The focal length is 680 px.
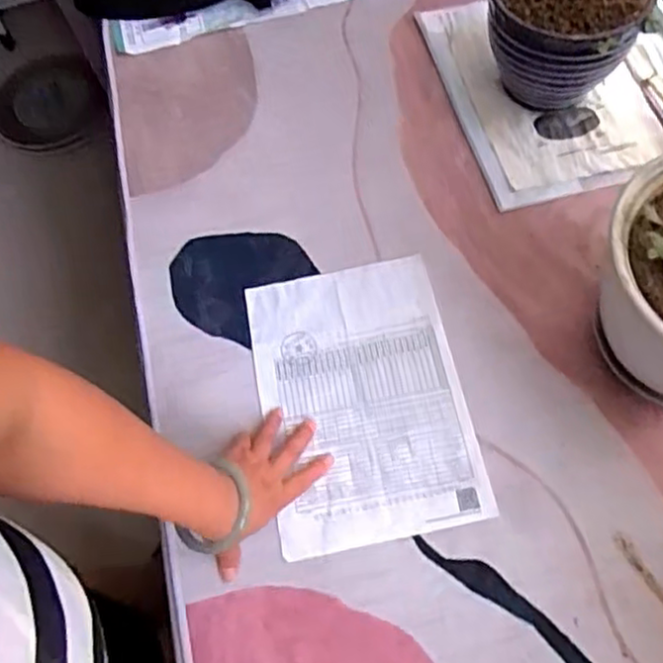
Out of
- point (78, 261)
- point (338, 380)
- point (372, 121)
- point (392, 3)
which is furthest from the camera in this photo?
point (78, 261)

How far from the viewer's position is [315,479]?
0.686 metres

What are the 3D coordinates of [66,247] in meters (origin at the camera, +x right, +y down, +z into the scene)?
(-0.804, -0.257, 2.058)

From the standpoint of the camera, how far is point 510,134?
0.831 m

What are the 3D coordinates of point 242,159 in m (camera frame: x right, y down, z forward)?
(-0.114, -0.220, 0.854)

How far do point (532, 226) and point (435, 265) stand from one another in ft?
0.411

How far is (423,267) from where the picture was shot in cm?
77.9

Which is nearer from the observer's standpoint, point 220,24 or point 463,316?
point 463,316

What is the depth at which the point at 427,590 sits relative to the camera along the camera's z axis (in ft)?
2.117

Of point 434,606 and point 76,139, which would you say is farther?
point 76,139

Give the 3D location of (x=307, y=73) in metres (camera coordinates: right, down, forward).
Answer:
(-0.034, -0.355, 0.908)

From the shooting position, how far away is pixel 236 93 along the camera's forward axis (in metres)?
0.903

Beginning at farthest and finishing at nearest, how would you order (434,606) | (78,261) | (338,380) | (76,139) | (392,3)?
(78,261)
(76,139)
(392,3)
(338,380)
(434,606)

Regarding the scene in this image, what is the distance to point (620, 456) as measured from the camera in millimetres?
686

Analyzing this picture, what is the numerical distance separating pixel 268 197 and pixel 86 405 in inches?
17.25

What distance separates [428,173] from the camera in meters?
0.805

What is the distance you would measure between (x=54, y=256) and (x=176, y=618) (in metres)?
1.661

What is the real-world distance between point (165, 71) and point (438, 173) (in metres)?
0.426

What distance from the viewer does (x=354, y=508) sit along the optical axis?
2.219ft

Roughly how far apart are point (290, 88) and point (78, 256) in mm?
1365

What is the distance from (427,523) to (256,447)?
17.8cm

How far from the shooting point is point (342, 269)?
0.790 metres

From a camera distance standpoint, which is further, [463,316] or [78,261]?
[78,261]
